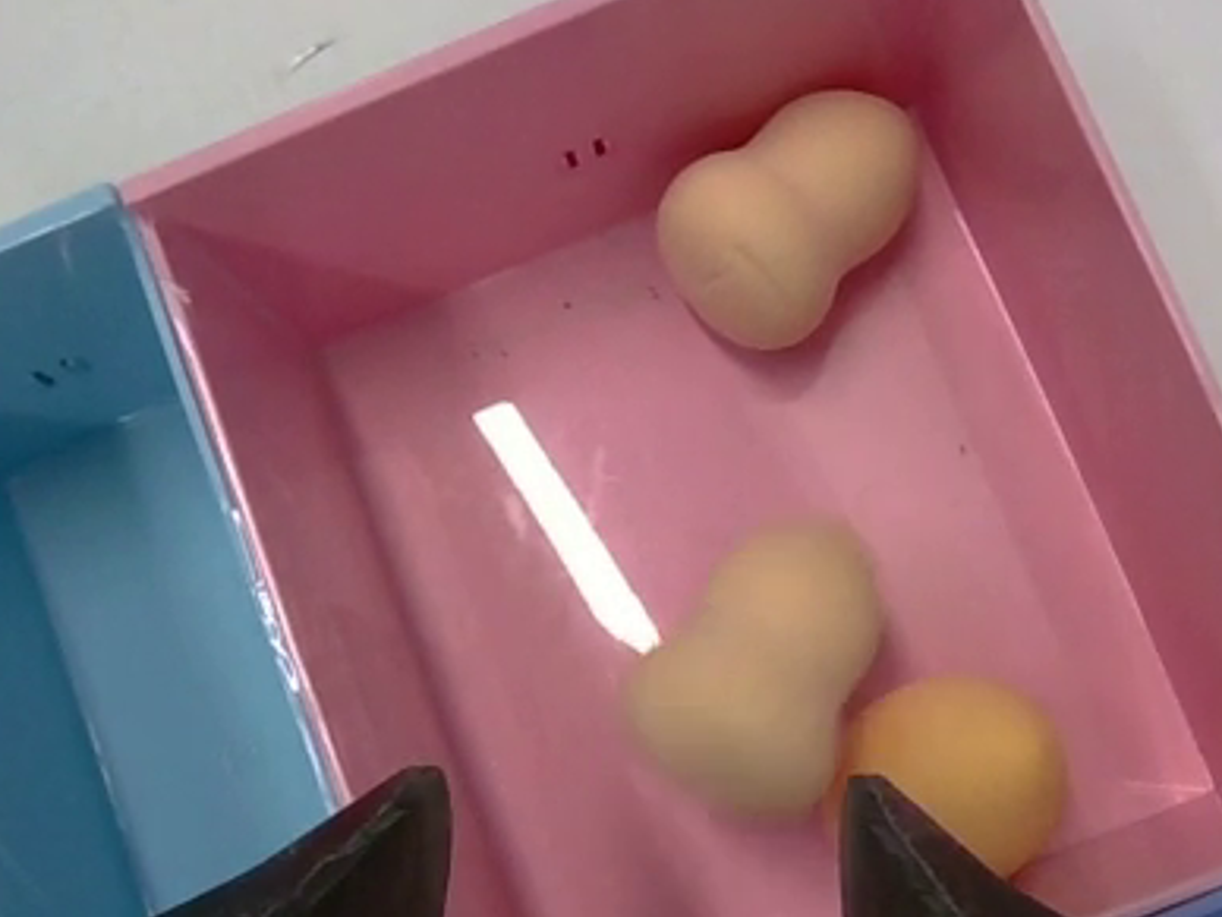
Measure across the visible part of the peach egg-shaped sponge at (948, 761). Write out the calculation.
True span ≈ 4.1 cm
Endpoints: (852, 728), (1063, 801)
Apparent span = √((1063 - 852)² + (801 - 728)²) = 223 px
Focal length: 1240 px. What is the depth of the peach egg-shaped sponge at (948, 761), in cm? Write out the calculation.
Depth = focal length · true span / apparent span = 1240 · 4.1 / 223 = 22.8 cm
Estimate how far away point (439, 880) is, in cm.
14.8
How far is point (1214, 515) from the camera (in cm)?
20.1
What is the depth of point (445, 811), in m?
0.153
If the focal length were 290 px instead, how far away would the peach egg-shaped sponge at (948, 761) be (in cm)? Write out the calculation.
Depth = focal length · true span / apparent span = 290 · 4.1 / 223 = 5.3 cm
